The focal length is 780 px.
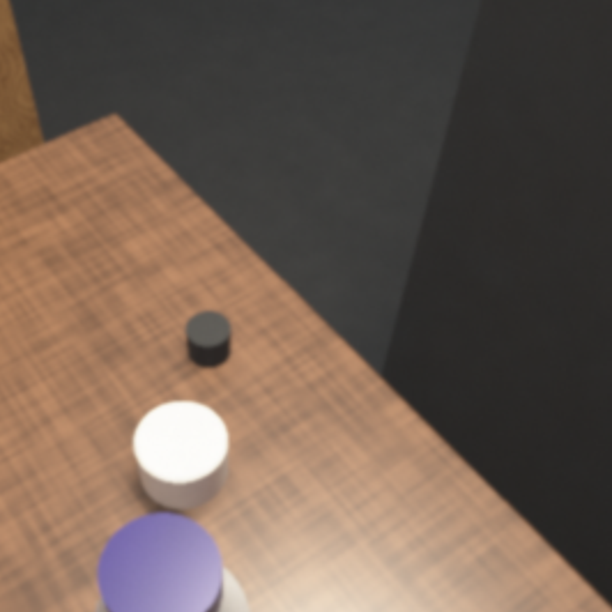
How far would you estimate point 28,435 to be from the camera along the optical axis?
0.344 m

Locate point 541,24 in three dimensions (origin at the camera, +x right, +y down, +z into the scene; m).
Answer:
(0.179, -0.215, 0.669)

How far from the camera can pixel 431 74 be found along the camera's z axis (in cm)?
197.9

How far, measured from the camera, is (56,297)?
40.0 centimetres

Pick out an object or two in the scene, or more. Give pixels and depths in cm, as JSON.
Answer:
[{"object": "cylinder", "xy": [182, 454], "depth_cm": 31.3}, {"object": "cap", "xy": [208, 339], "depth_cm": 36.6}]

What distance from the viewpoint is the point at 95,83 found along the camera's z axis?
1.894m

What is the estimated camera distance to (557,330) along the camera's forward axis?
31.19 inches

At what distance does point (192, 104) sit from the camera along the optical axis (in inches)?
73.20

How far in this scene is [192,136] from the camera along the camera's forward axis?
1.783m

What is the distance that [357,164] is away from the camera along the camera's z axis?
1.751 m
